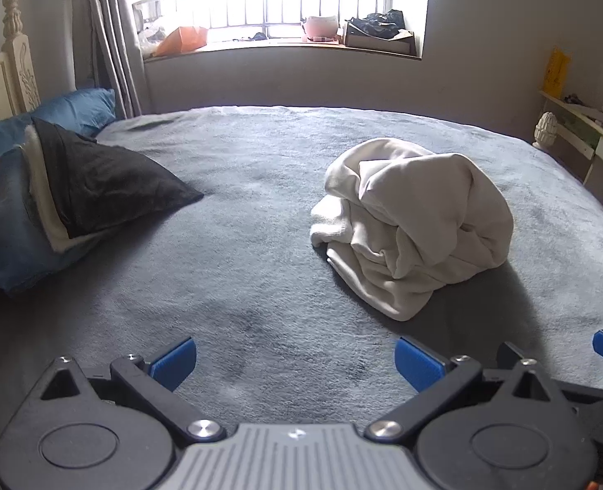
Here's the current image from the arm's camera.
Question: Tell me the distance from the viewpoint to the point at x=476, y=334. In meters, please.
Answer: 0.286 meters

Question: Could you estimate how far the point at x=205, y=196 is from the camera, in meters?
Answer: 0.487 meters

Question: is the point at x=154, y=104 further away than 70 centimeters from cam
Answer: Yes

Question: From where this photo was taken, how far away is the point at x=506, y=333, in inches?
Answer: 11.1 inches

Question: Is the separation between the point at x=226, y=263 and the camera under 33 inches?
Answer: Yes

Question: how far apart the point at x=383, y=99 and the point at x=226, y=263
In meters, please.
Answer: 1.342 meters

